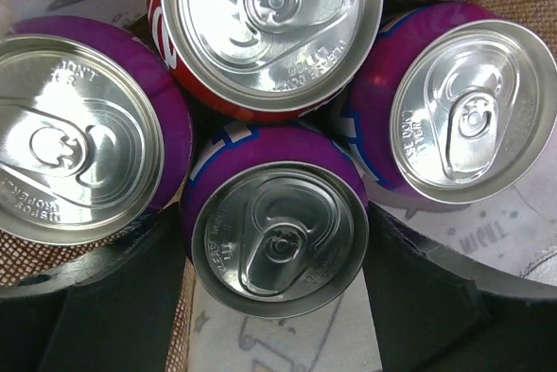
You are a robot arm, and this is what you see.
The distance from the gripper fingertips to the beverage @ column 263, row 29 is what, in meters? 0.078 meters
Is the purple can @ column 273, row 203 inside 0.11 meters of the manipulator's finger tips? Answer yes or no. yes
